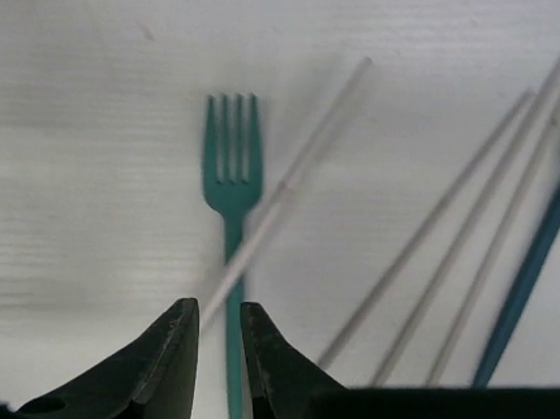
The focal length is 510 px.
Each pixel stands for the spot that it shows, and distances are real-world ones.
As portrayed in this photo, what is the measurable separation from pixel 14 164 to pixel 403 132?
14.5cm

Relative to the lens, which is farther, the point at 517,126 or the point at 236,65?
the point at 517,126

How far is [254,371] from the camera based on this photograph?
0.294 ft

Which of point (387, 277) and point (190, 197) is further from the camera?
point (387, 277)

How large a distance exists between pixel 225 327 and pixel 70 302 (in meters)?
0.067

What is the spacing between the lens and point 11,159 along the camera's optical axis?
18.2cm

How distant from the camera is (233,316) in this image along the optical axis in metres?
0.217

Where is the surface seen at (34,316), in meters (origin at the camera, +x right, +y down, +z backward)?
(-0.105, 0.046, -0.206)

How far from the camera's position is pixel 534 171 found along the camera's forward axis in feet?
0.693

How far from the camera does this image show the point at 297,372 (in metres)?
0.088

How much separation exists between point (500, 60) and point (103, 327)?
0.615 ft

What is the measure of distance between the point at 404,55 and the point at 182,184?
92 millimetres

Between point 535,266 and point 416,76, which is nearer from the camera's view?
point 416,76

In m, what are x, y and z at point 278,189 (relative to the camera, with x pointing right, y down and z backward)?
(-0.001, -0.007, -0.200)

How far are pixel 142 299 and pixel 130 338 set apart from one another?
2.1 centimetres

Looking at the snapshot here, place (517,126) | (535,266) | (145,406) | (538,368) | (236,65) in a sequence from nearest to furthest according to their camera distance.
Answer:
(145,406), (236,65), (517,126), (535,266), (538,368)

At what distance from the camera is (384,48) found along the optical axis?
187mm

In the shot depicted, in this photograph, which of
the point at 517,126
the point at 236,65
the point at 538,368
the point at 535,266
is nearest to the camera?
the point at 236,65

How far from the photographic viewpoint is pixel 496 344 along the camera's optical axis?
0.238 m

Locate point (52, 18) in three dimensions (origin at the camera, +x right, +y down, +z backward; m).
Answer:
(-0.076, -0.063, -0.168)

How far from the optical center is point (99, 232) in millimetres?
196

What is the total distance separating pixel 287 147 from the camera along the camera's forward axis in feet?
0.638

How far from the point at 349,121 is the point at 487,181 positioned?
63 millimetres
